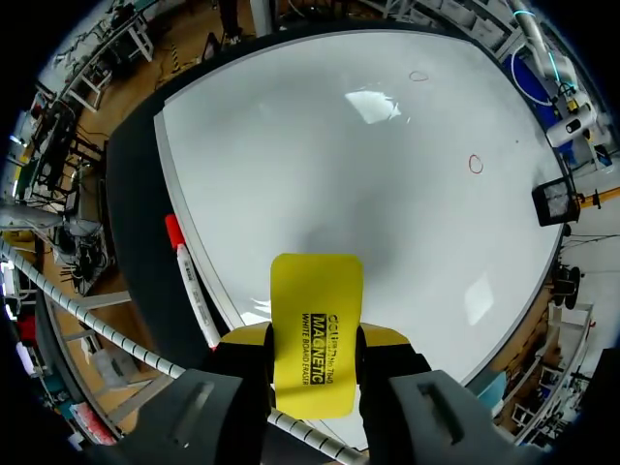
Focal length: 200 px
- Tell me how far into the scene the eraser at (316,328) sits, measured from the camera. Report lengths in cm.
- around 8.9 cm
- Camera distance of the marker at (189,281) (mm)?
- around 173 mm
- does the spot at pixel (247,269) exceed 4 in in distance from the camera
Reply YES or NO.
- YES
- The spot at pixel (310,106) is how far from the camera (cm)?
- around 20.1 cm
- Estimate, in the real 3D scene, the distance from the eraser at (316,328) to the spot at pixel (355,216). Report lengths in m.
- around 0.124 m
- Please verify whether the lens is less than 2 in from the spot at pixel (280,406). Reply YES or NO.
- NO
